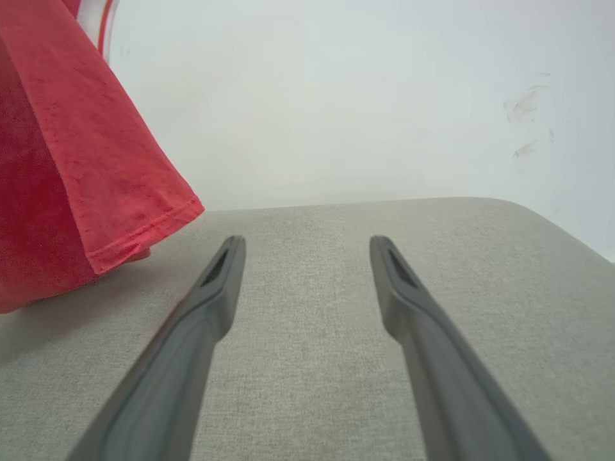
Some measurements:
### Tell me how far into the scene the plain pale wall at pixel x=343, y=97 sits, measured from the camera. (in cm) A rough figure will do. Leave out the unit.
57

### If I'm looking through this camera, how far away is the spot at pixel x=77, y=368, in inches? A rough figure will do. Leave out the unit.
9

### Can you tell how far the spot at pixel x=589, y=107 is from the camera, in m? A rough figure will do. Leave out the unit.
0.58

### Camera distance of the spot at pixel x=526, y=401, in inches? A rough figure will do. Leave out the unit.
8

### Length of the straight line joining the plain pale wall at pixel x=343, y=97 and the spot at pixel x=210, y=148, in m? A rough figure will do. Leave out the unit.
0.27

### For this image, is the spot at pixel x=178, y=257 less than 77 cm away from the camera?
Yes.

